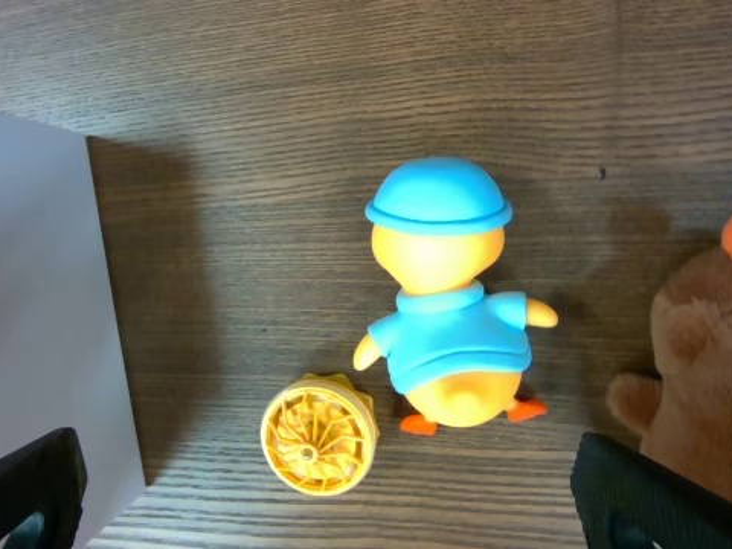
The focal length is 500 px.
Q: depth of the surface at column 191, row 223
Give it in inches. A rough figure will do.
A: Maybe 9 in.
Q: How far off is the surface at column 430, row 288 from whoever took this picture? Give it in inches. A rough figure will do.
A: Depth: 7 in.
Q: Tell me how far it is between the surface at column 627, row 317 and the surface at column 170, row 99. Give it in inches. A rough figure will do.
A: I get 9 in.
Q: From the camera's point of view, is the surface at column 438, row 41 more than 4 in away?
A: yes
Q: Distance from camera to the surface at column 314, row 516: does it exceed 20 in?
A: no
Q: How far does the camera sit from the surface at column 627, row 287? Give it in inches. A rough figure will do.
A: Approximately 8 in.
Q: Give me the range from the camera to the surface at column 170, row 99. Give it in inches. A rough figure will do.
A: It's roughly 9 in from the lens.
